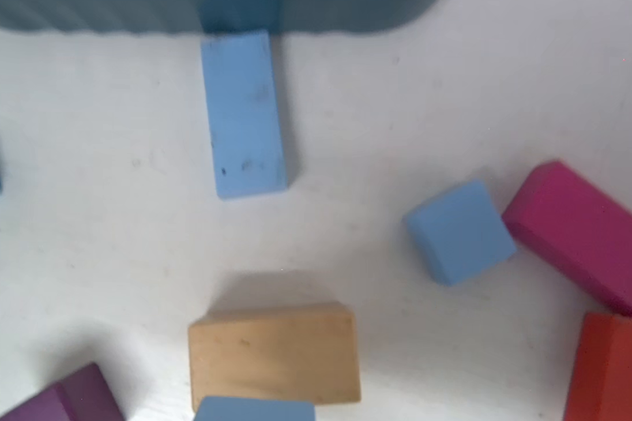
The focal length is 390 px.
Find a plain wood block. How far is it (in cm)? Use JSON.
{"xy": [274, 356], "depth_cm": 13.6}
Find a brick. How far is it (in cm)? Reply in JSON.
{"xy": [244, 114], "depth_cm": 15.6}
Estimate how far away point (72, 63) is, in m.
0.174
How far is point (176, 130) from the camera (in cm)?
17.1
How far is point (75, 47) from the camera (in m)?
0.175
